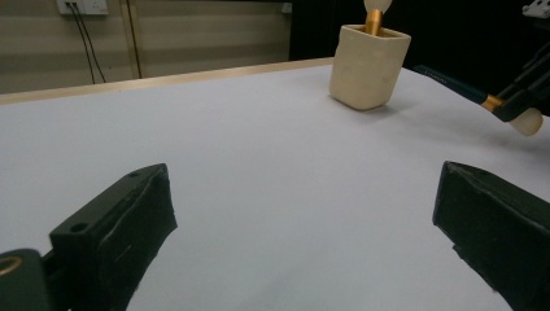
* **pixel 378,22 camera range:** 16.6 inches
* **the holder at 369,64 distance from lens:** 15.3 inches
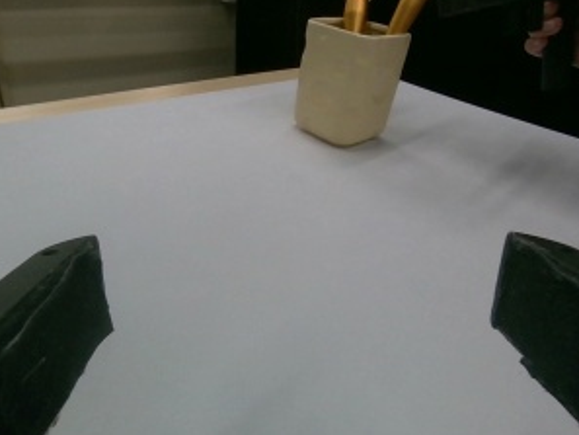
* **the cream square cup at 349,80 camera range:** 15.7 inches
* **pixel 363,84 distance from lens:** 15.8 inches
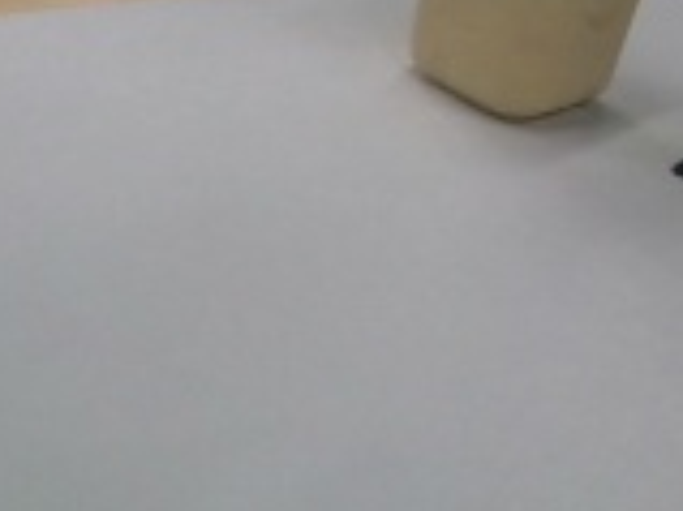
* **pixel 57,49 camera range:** 16.9 inches
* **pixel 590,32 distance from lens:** 16.7 inches
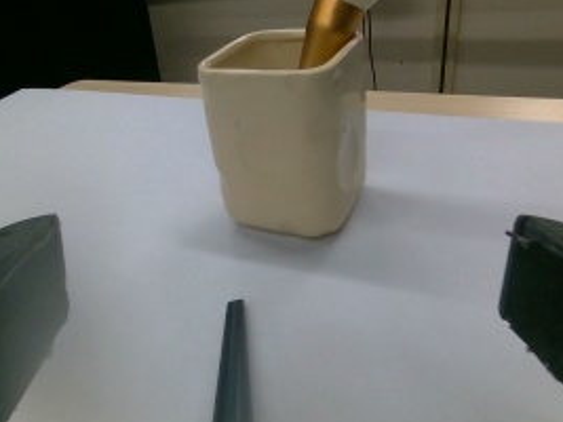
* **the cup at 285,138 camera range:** 9.7 inches
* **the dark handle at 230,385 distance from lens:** 7.7 inches
